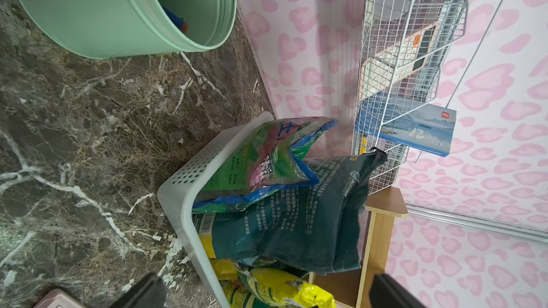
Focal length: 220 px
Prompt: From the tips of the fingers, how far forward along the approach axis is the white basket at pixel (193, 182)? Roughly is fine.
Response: 18 centimetres or so.

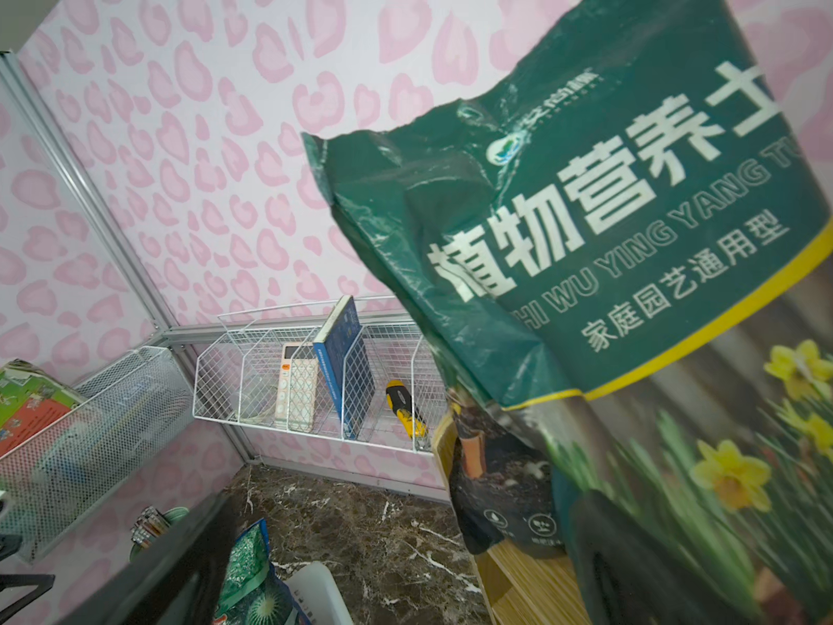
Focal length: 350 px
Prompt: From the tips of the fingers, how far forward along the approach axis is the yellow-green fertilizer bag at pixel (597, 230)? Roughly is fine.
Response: 9 centimetres or so.

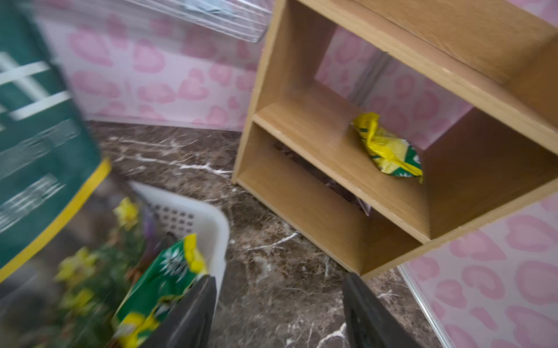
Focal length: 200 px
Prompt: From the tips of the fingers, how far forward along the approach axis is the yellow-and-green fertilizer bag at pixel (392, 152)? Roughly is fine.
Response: 23 centimetres or so.

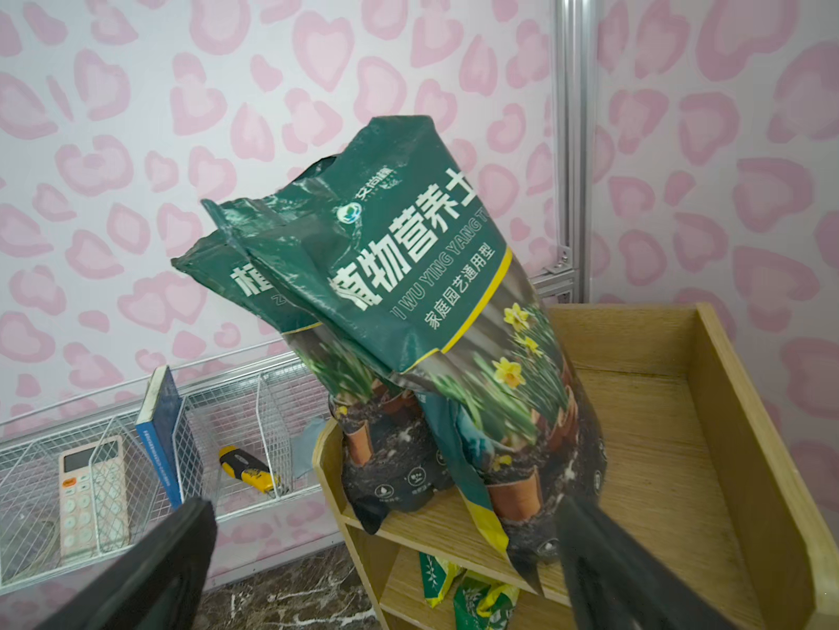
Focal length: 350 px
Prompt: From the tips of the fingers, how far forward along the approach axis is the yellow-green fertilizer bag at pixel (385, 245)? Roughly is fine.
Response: 18 centimetres or so.

